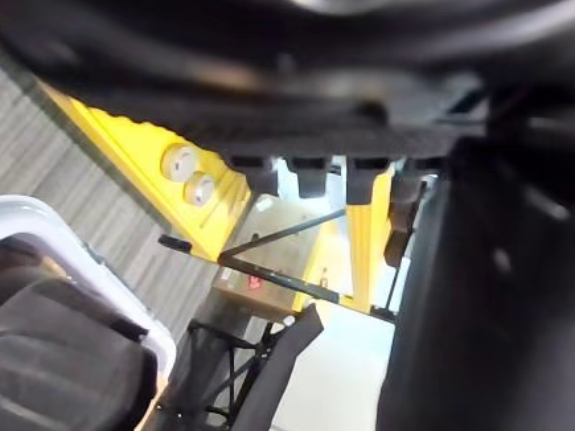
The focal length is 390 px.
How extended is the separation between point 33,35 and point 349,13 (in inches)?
1.55

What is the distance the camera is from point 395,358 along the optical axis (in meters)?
0.064

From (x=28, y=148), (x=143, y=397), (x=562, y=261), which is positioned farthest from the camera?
(x=28, y=148)

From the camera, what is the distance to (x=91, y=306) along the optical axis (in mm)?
430

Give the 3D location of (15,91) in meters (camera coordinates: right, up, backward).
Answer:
(-0.571, 0.261, -0.921)

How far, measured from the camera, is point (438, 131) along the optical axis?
5.8 cm

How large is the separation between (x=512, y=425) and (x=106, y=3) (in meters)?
0.069

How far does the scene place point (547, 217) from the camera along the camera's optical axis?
0.041m

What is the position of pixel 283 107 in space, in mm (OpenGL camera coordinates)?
(0, 15, -57)

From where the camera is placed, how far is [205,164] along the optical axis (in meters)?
1.068

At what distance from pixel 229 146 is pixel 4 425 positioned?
421mm

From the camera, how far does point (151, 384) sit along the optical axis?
54.4 centimetres

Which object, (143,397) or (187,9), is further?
(143,397)

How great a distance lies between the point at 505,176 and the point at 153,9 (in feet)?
0.151

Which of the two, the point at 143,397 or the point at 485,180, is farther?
the point at 143,397

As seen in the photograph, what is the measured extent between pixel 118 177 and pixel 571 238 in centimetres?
136.3

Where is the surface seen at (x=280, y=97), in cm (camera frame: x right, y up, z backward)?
(-0.1, 1.6, -5.5)

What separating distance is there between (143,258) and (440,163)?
156.7 centimetres

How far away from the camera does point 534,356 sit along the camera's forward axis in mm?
42

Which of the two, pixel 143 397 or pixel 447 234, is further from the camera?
pixel 143 397

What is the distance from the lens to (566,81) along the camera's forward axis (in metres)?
0.045

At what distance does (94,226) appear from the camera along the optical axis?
125.4 centimetres

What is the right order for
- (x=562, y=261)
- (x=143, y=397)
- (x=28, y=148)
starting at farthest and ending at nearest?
1. (x=28, y=148)
2. (x=143, y=397)
3. (x=562, y=261)
